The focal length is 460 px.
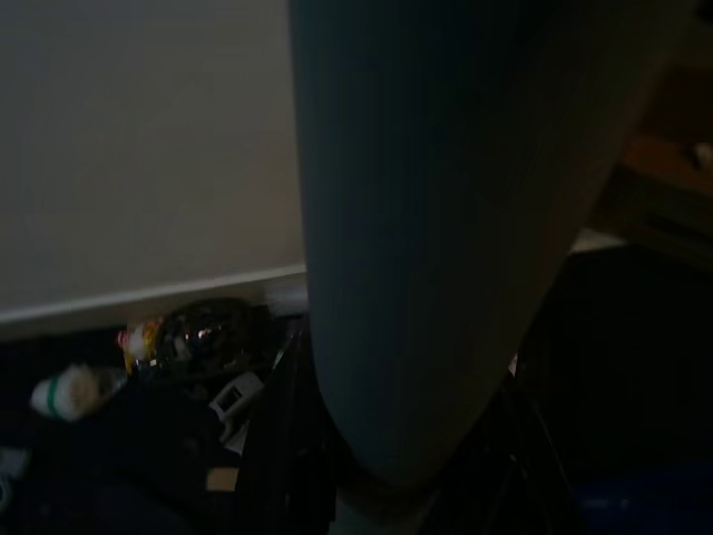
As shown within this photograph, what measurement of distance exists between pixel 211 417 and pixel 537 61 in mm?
824

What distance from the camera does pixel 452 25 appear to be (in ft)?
0.129

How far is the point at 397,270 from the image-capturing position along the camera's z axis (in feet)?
0.175

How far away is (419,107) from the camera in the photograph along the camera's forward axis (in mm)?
44

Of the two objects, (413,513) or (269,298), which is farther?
(269,298)

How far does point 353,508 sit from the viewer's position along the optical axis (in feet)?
0.255

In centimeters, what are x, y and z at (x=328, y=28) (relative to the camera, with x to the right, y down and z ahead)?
(-0.3, -2.3, 4.3)

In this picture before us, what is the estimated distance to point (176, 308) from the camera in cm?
85.2

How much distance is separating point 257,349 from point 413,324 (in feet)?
2.534

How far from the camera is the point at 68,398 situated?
0.779 metres

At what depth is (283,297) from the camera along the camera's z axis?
0.815 m

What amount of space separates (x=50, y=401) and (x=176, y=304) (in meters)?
0.262

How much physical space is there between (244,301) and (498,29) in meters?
0.840

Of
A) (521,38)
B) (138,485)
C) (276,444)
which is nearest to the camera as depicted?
(521,38)

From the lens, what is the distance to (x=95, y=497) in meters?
0.727

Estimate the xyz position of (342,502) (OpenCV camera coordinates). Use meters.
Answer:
(-0.003, 0.040, 0.077)

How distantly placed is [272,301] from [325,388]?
0.775 metres

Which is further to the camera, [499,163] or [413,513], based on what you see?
[413,513]

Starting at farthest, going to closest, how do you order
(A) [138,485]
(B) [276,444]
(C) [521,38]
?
(A) [138,485], (B) [276,444], (C) [521,38]

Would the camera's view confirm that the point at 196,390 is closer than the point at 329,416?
No

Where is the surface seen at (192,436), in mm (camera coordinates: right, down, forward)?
(-281, 285, 759)

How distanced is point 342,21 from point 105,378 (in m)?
0.936

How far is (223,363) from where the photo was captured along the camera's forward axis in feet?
2.554
